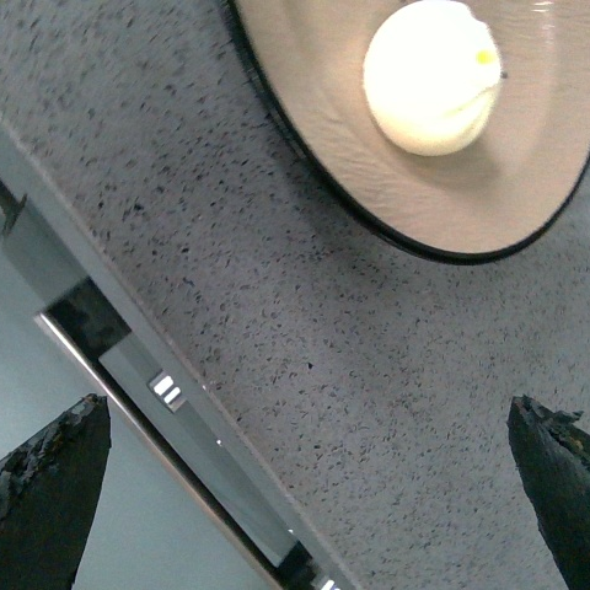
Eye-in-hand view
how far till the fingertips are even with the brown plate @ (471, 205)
About 12.3 cm along the axis.
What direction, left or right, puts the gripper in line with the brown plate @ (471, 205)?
Right, I think.
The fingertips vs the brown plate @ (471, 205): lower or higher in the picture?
The fingertips are lower in the picture.
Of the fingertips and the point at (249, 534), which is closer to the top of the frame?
The fingertips are nearer the top of the frame than the point at (249, 534).
